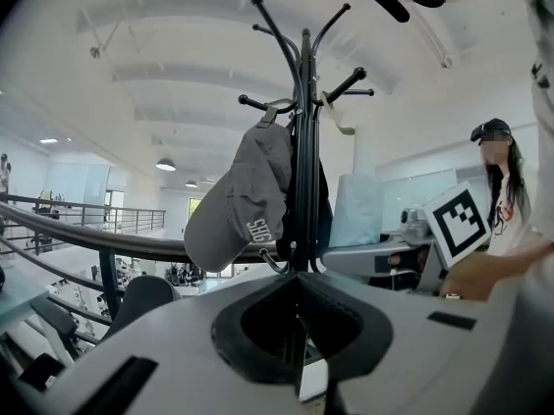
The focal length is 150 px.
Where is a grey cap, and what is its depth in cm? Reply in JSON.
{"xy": [244, 205], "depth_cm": 18.2}
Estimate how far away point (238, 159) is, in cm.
19.0
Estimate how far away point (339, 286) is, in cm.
7.8
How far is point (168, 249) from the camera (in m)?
0.417
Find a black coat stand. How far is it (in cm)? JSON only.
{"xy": [303, 140], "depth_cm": 25.9}
